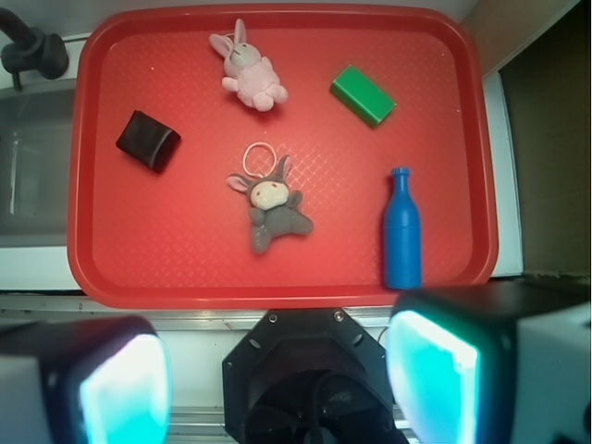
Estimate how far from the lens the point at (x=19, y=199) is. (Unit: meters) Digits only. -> 0.298
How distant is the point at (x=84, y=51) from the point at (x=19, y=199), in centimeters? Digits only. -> 16.6
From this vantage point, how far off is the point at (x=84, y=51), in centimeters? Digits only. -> 28.6
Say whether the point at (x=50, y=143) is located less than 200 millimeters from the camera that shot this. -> Nope.
